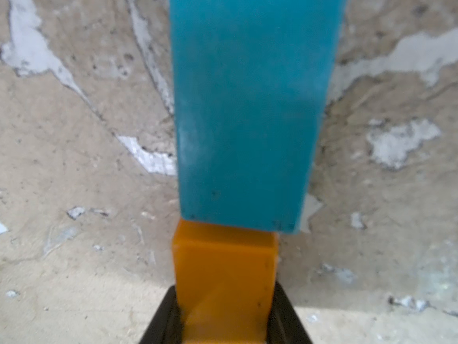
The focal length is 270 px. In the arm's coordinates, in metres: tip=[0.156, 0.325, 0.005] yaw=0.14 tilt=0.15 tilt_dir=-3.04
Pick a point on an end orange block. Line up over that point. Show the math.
End orange block: pixel (225, 263)
Going straight down, the gripper lands at: (223, 298)
Offset right in the picture ≈ 0.002 m
Offset up in the picture ≈ 0.029 m
Picture right, in the arm's axes = (cos(yaw), sin(yaw)) = (cos(0.14), sin(0.14)) = (0.990, 0.140)
Picture up, in the arm's axes = (-sin(yaw), cos(yaw)) = (-0.140, 0.990)
Move = offset right × picture right + offset up × picture up = 0.002 × (0.990, 0.140) + 0.029 × (-0.140, 0.990) = (-0.002, 0.029) m
Target = tip + move = (0.156, 0.325) + (-0.002, 0.029) = (0.154, 0.354) m
Distance to move = √((-0.002)² + 0.029²) = 0.029 m
Lined up before moving (within 0.02 m)? 0.029 ≥ 0.02, so no
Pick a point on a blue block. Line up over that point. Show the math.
Blue block: pixel (250, 75)
Going straight down, the gripper lands at: (223, 298)
Offset right in the picture ≈ 0.007 m
Offset up in the picture ≈ 0.077 m
Picture right, in the arm's axes = (cos(yaw), sin(yaw)) = (cos(0.14), sin(0.14)) = (0.990, 0.140)
Picture up, in the arm's axes = (-sin(yaw), cos(yaw)) = (-0.140, 0.990)
Move = offset right × picture right + offset up × picture up = 0.007 × (0.990, 0.140) + 0.077 × (-0.140, 0.990) = (-0.004, 0.077) m
Target = tip + move = (0.156, 0.325) + (-0.004, 0.077) = (0.152, 0.402) m
Distance to move = √((-0.004)² + 0.077²) = 0.077 m
Lined up before moving (within 0.02 m)? 0.077 ≥ 0.02, so no
